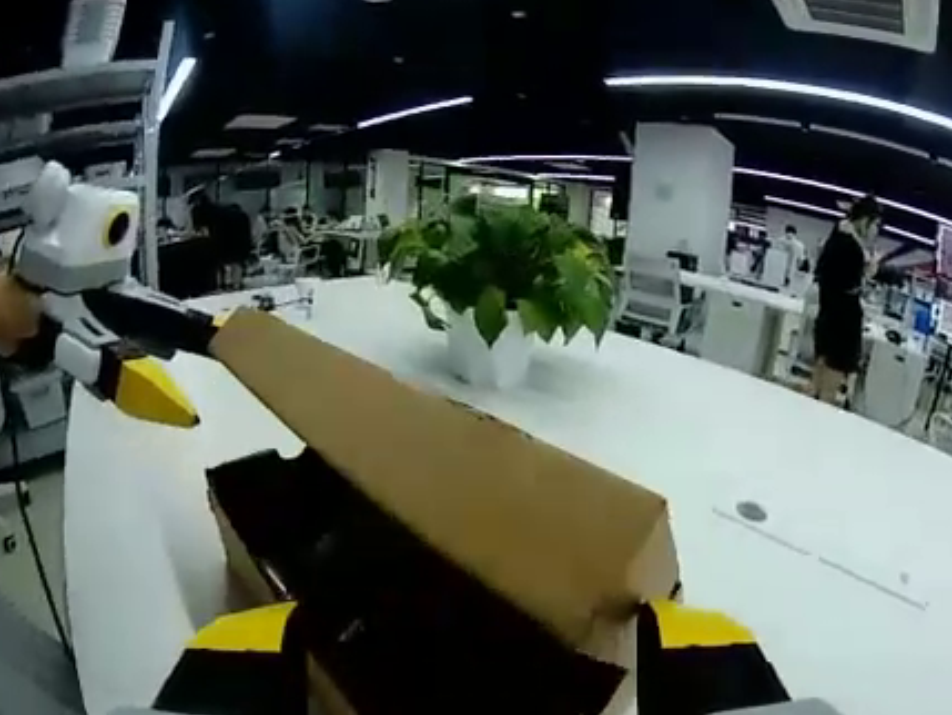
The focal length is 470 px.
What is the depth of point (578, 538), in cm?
10.8
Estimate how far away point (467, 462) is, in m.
0.136
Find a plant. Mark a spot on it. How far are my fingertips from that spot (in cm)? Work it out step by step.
Where the fingertips would meet: at (503, 595), depth ≈ 12.8 cm
Plant: at (487, 258), depth ≈ 62.6 cm
Ahead = object depth - fingertip depth = 62.6 - 12.8 = 49.8 cm
Right of the fingertips ≈ 2.0 cm
Down from the fingertips ≈ -25.7 cm
Total distance = √(ahead² + right² + down²) = √(49.8² + 2.0² + (-25.7)²) = 56.1 cm
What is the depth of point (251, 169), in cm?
564.0
